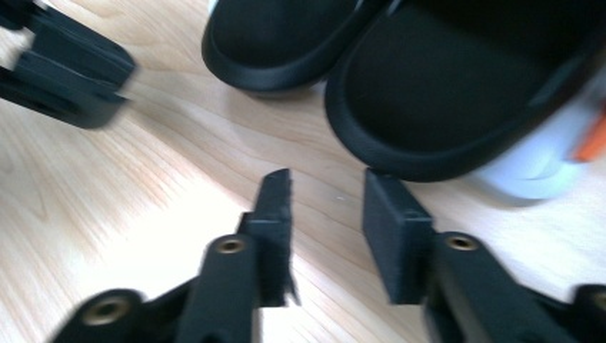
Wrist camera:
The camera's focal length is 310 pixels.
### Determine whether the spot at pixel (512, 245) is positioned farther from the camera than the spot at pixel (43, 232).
no

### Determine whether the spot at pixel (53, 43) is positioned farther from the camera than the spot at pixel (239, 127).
no

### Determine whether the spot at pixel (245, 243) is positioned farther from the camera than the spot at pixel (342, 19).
no

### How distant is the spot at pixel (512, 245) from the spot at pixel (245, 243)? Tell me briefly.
Around 13.9 centimeters.

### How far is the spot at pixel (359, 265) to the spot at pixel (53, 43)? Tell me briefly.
That's roughly 17.0 centimeters.

